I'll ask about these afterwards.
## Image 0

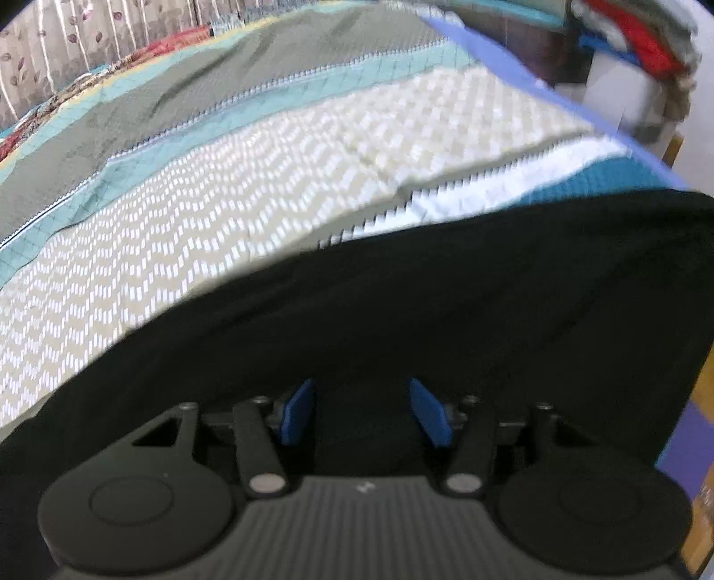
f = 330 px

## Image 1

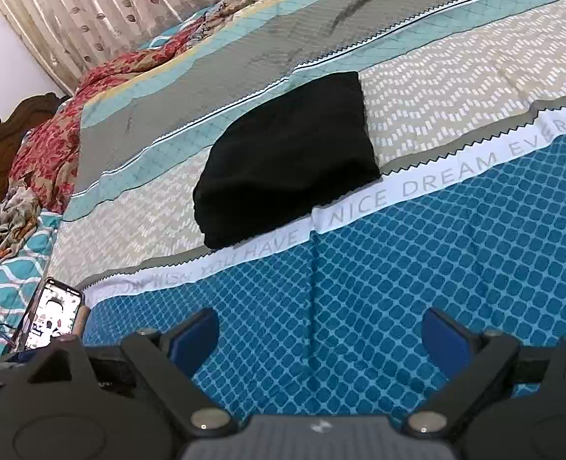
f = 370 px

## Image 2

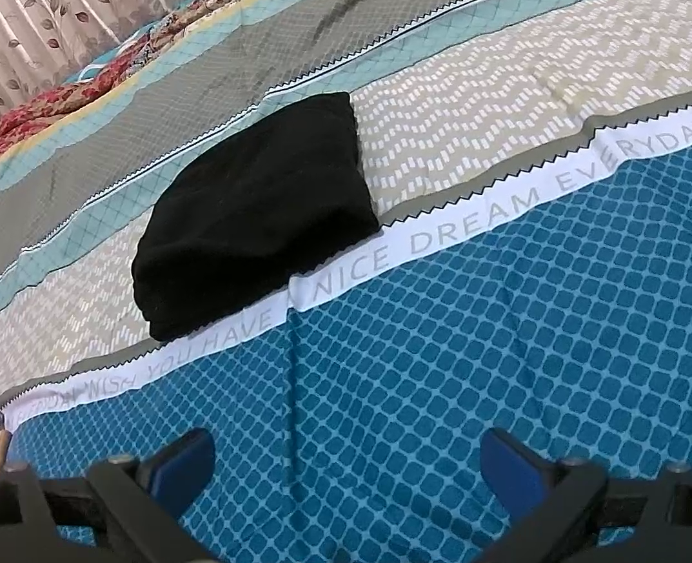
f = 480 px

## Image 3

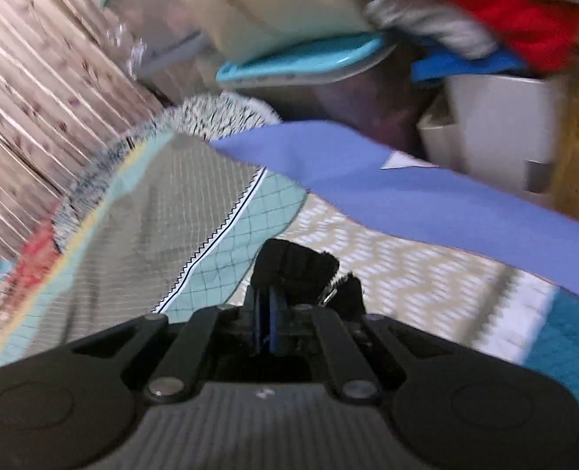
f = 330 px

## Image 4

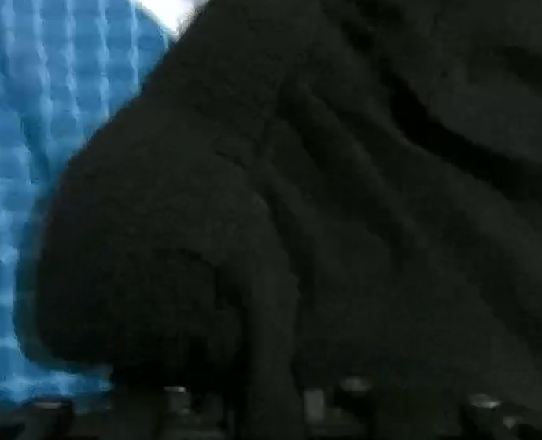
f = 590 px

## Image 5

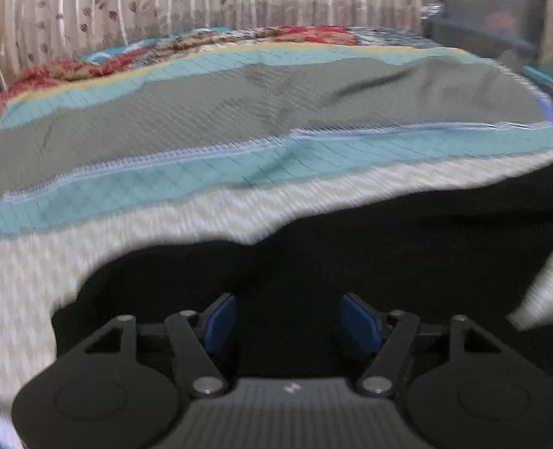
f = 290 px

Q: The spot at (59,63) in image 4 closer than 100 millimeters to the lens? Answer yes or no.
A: no
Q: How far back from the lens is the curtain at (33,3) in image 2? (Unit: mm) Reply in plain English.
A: Measured from the camera, the curtain at (33,3) in image 2 is 1039 millimeters away.
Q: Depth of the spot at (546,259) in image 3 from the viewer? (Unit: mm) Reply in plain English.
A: In camera coordinates, the spot at (546,259) in image 3 has a depth of 239 millimeters.
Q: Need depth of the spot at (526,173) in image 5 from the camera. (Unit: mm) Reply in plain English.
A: The camera's distance to the spot at (526,173) in image 5 comes out to 298 millimeters.
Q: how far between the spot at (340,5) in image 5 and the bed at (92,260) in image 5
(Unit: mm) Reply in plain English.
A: In the real scene, the spot at (340,5) in image 5 and the bed at (92,260) in image 5 are separated by 1125 millimeters, point to point.
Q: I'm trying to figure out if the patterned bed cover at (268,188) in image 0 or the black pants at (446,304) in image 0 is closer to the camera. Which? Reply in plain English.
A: Of the two, the patterned bed cover at (268,188) in image 0 and the black pants at (446,304) in image 0, the one nearest the camera is the black pants.
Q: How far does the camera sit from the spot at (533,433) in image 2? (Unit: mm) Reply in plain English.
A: The depth at the spot at (533,433) in image 2 is 194 millimeters.
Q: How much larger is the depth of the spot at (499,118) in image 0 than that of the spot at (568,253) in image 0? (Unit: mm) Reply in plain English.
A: Compared with the spot at (568,253) in image 0, the spot at (499,118) in image 0 is farther from the lens by 132 millimeters.
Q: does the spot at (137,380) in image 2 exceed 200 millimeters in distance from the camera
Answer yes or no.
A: yes
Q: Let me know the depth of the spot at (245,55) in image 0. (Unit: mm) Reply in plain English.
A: From where the picture was taken, the spot at (245,55) in image 0 is about 411 millimeters away.
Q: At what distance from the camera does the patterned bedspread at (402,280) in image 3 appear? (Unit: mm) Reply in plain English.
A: By my estimate, the patterned bedspread at (402,280) in image 3 is 312 millimeters from the camera.
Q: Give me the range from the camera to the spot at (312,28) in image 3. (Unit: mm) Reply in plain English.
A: The distance between the lens and the spot at (312,28) in image 3 is 352 millimeters.
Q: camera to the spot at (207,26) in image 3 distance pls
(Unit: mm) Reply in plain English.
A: The camera is separated from the spot at (207,26) in image 3 by 405 millimeters.
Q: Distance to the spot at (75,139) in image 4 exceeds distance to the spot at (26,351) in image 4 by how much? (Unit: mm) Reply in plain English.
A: With the spot at (26,351) in image 4 set to zero depth, the spot at (75,139) in image 4 sits at 30 millimeters.
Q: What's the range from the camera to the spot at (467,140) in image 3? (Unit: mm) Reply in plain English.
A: The camera's distance to the spot at (467,140) in image 3 comes out to 329 millimeters.
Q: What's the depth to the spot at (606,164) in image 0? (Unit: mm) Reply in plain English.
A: From the lens, the spot at (606,164) in image 0 is about 287 millimeters away.
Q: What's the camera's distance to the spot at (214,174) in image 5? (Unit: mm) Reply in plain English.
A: The spot at (214,174) in image 5 appears at a camera distance of 337 millimeters.
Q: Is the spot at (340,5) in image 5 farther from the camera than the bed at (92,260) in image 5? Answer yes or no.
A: yes
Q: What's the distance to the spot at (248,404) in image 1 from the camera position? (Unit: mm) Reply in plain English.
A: Looking through the camera, the spot at (248,404) in image 1 is about 258 millimeters away.
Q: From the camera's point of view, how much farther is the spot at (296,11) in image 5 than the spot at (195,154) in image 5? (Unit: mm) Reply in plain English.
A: The camera's distance to the spot at (296,11) in image 5 is greater than its distance to the spot at (195,154) in image 5 by 486 millimeters.
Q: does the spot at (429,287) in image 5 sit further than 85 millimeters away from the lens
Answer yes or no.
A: yes
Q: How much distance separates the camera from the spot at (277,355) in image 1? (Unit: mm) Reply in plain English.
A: The depth of the spot at (277,355) in image 1 is 274 millimeters.
